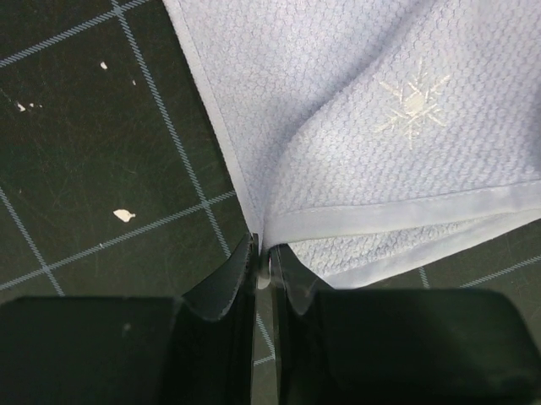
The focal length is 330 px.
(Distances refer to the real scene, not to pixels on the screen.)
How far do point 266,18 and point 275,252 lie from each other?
0.116 m

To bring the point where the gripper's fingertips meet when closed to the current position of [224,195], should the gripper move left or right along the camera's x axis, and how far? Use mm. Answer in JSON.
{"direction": "left", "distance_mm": 23}

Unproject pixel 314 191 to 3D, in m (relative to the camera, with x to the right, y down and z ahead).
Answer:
(0.021, -0.006, 0.163)

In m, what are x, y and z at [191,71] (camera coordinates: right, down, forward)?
(-0.041, -0.068, 0.168)

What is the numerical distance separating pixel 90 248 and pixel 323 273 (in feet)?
0.449

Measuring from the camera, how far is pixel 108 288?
0.199 metres

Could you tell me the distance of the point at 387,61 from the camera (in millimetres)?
157

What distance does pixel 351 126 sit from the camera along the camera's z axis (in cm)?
16.2

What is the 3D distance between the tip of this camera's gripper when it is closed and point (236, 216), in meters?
0.046

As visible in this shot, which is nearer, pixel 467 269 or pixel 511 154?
pixel 511 154

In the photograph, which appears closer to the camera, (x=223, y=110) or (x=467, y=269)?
(x=223, y=110)

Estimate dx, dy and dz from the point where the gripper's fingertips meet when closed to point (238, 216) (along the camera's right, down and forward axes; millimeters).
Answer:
(-15, -11, 42)

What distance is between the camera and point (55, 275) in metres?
0.196

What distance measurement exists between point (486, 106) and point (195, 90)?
0.148 metres

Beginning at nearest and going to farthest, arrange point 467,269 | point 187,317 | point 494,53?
point 187,317 → point 494,53 → point 467,269

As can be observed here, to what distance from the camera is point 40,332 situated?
0.032m

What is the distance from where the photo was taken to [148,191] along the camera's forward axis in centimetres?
18.6

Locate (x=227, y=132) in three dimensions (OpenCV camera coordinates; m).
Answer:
(-0.023, -0.038, 0.174)

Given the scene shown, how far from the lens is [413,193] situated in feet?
0.559

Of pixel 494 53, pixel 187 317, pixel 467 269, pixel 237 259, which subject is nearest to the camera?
pixel 187 317

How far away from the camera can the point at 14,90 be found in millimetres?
173

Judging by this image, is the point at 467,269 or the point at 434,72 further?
the point at 467,269

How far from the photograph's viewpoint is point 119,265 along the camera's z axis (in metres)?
0.196

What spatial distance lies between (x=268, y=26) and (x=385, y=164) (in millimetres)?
89

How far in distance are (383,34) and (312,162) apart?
0.237 ft

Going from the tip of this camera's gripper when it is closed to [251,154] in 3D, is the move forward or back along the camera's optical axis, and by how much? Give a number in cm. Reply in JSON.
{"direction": "forward", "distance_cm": 2.6}

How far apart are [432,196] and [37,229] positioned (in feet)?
0.721
